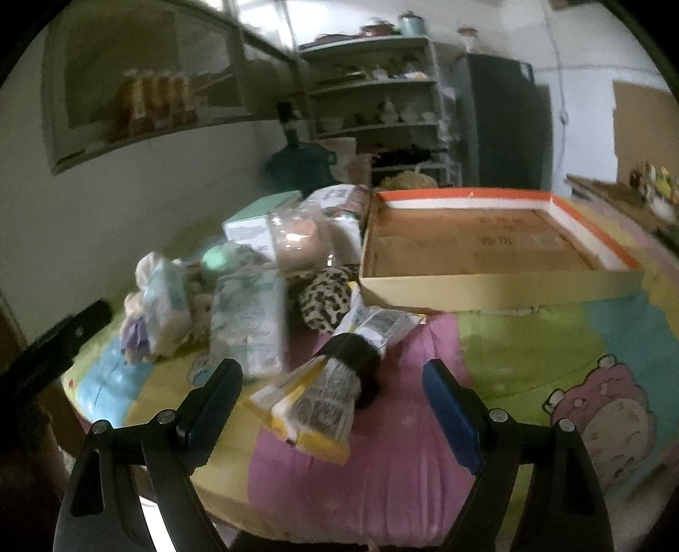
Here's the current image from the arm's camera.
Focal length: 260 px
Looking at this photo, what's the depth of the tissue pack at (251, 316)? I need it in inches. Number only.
6.8
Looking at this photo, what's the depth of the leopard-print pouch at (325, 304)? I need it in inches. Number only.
7.3
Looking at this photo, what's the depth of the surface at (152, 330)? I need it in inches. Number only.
7.3
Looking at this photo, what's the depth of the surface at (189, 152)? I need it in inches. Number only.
21.5
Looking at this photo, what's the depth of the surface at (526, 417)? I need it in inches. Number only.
4.1
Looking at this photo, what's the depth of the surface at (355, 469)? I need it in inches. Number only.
4.3
